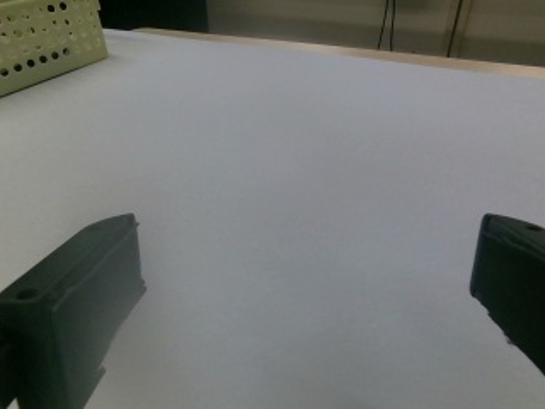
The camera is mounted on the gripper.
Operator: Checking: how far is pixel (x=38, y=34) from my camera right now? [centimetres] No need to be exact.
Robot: 40
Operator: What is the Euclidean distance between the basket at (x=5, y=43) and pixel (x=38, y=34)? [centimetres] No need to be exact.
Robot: 4
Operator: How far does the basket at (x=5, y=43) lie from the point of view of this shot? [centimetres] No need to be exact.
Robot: 37
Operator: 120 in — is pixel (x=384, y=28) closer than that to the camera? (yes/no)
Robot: yes
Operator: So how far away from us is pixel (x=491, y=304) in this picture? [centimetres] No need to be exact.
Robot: 9
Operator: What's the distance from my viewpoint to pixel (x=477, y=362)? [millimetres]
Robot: 141
